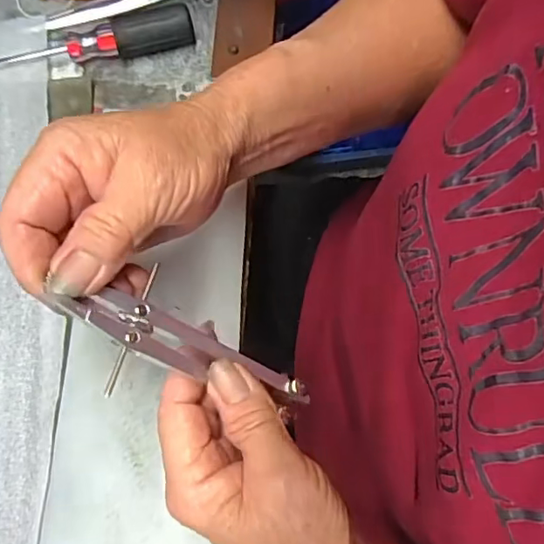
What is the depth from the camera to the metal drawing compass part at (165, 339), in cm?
22.0
